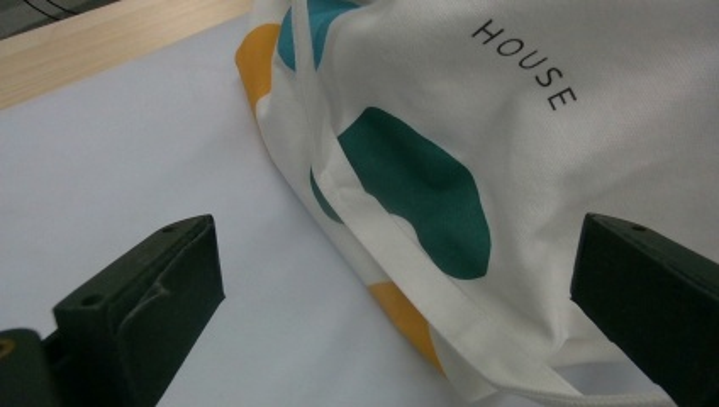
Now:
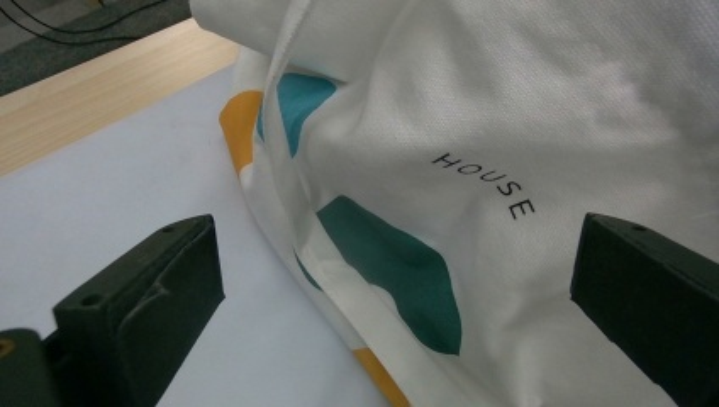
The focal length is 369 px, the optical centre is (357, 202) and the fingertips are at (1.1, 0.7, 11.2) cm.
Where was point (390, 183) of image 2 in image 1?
[423, 73]
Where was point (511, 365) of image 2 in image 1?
[543, 274]
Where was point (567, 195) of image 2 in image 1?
[613, 75]
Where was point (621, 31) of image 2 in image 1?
out of view
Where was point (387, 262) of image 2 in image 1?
[409, 186]
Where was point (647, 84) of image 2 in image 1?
out of view
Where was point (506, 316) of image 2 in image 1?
[542, 215]
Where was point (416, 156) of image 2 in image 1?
[455, 28]
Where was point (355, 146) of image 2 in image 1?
[388, 29]
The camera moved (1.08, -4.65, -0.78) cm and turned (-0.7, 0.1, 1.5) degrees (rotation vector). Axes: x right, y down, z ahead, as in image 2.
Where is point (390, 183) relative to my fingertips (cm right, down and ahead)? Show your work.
Same point in image 1: (423, 73)
Lens distortion: small
Corrected for the turn = (423, 73) rotated by (0.7, -0.1, -1.5) degrees = (419, 66)
Parallax in y = 66 − 183 = -117 px
Pixels from centre = 66 − 202 = -136 px
Depth = (focal length × move down − pixels from centre × move ahead) / parallax = (369 × (-4.65) − (-136) × (-0.78)) / (-117) = (-1715.85 − 106.08) / (-117) = -1821.93 / (-117) = 15.6 cm
Right of the camera = (x − centre x) × depth / focal length = (390 − 357) × 15.6 / 369 = 1.4 cm
Down from the camera = (y − centre y) × depth / focal length = (183 − 202) × 15.6 / 369 = -0.8 cm
Offset = (right, down, depth) − fingertips = (1.4, -0.8, 15.6) − (1.1, 0.7, 11.2) = (0.3, -1.5, 4.4) cm
Between the fingers? no
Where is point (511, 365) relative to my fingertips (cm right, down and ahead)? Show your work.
Same point in image 1: (543, 274)
Lens distortion: small
Corrected for the turn = (543, 274) rotated by (0.7, -0.1, -1.5) degrees = (544, 264)
Parallax in y = 264 − 365 = -101 px
Pixels from centre = 264 − 202 = 62 px
Depth = (focal length × move down − pixels from centre × move ahead) / parallax = (369 × (-4.65) − 62 × (-0.78)) / (-101) = (-1715.85 − (-48.36)) / (-101) = -1667.49 / (-101) = 16.5 cm
Right of the camera = (x − centre x) × depth / focal length = (511 − 357) × 16.5 / 369 = 6.9 cm
Down from the camera = (y − centre y) × depth / focal length = (365 − 202) × 16.5 / 369 = 7.3 cm
Offset = (right, down, depth) − fingertips = (6.9, 7.3, 16.5) − (1.1, 0.7, 11.2) = (5.8, 6.6, 5.3) cm
Between the fingers? no
